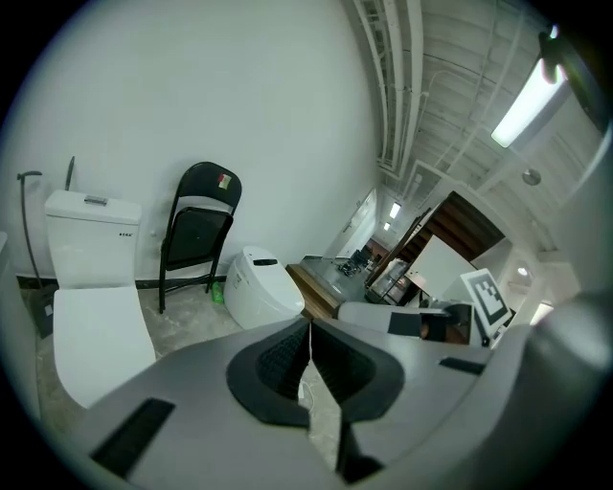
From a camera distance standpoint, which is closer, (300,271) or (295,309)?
(295,309)

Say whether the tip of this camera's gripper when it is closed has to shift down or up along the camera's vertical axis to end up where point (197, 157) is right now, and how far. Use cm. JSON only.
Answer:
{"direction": "up", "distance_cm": 54.9}

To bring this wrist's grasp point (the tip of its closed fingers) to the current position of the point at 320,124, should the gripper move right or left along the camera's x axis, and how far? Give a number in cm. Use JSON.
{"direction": "right", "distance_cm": 8.9}

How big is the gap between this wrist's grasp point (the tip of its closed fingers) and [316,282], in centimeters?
223.5

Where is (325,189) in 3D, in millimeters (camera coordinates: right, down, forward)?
(200, -743, 1725)

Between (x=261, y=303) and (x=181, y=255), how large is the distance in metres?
0.62

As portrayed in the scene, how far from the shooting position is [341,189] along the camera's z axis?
6.646 feet

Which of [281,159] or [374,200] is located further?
[374,200]

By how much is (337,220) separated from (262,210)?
176.8cm

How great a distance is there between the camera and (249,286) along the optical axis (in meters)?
0.95

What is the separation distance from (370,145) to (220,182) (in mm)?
2144

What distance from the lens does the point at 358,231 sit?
15.261 ft

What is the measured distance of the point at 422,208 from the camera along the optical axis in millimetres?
2856

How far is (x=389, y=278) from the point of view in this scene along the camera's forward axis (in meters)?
2.74

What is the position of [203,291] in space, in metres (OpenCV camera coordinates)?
(-0.937, 0.384, 1.092)

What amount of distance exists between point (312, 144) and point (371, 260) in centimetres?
567.0

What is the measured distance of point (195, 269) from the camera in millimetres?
1008

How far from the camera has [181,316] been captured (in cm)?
77.6

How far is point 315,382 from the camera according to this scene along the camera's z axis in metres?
0.94

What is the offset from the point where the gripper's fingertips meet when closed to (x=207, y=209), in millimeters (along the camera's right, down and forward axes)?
(-627, -293, 650)

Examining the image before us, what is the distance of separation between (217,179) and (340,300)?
2149 millimetres

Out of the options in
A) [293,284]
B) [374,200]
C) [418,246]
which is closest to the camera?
[293,284]

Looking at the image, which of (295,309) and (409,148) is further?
(409,148)

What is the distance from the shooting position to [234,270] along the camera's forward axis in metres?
1.05

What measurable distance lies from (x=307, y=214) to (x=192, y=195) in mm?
1351

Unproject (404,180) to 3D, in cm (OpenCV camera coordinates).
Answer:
(196.1, -140.0, 249.9)

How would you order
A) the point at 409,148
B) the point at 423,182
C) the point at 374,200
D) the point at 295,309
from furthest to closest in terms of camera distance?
the point at 374,200 > the point at 423,182 > the point at 409,148 > the point at 295,309
